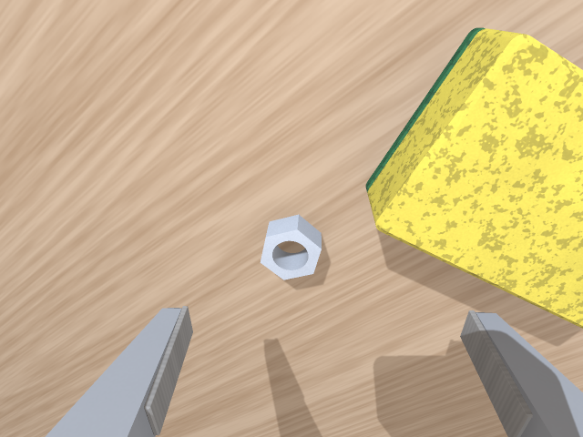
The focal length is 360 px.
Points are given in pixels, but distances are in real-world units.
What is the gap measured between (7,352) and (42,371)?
0.03m

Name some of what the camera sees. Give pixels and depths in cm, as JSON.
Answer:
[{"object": "nut", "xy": [291, 260], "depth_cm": 17.6}, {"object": "sponge", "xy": [495, 171], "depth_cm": 11.7}]

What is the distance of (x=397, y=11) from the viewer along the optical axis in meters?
0.13

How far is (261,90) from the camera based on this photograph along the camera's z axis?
0.14 m

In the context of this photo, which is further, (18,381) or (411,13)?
(18,381)

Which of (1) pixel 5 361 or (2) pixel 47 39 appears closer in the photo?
(2) pixel 47 39

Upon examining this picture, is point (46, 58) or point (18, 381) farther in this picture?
point (18, 381)

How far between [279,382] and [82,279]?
135 millimetres

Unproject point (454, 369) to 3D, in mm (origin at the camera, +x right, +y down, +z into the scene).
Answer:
(98, 91, 218)

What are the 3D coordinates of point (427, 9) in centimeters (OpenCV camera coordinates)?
(4.7, -7.2, 12.5)

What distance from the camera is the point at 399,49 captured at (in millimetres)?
132

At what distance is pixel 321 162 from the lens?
15.6cm

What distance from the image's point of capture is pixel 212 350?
0.22 metres

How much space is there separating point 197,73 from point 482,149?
0.348ft

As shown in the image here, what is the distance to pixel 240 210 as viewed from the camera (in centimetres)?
17.1

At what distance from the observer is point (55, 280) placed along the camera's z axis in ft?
0.66

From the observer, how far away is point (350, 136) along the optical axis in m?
0.15

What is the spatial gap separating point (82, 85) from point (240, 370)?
0.18m
